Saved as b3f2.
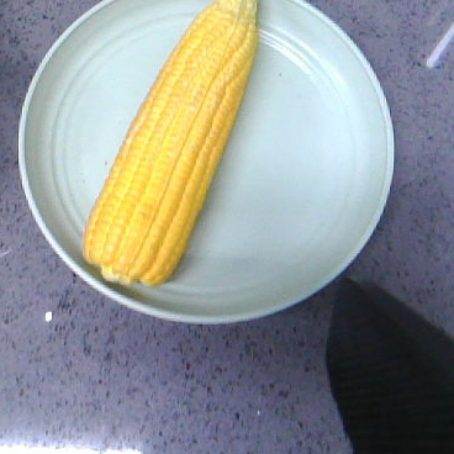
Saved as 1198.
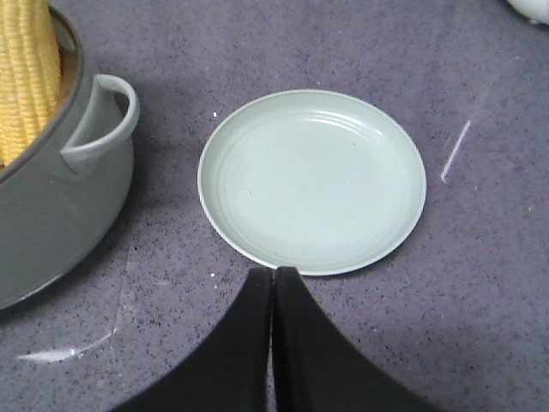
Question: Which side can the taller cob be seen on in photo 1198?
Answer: Left.

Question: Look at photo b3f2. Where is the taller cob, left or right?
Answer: Left.

